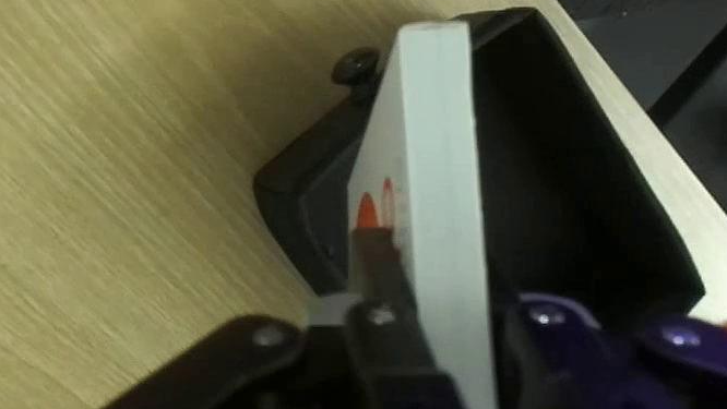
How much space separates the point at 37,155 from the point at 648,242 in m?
0.290

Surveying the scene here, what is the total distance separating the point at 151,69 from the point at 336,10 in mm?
94

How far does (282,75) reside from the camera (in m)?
0.379

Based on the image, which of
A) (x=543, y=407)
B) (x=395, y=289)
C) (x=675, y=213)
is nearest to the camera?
(x=543, y=407)

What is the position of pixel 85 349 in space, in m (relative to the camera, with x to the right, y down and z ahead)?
(-0.129, 0.068, 0.363)

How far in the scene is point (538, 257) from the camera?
0.437m

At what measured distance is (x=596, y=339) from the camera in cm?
12.7

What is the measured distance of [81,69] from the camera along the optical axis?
1.132 feet

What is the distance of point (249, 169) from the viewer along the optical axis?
37.9 centimetres

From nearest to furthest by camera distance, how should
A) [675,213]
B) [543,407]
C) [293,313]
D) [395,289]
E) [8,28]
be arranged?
[543,407]
[395,289]
[8,28]
[293,313]
[675,213]

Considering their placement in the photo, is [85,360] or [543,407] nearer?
[543,407]

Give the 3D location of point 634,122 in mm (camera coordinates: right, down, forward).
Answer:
(144, -44, 448)

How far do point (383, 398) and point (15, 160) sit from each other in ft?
0.951

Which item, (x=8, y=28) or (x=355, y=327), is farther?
(x=8, y=28)

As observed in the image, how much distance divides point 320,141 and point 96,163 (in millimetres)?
102

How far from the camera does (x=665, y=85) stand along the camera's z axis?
0.768 metres

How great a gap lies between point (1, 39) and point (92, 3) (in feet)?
0.138

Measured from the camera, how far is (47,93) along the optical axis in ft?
1.119

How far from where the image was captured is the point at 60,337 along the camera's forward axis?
0.358m

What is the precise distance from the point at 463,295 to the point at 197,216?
0.250 metres

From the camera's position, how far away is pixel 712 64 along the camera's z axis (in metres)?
0.745

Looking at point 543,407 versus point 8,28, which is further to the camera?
point 8,28

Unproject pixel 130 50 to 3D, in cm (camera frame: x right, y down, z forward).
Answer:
(-10.5, -7.0, 35.2)
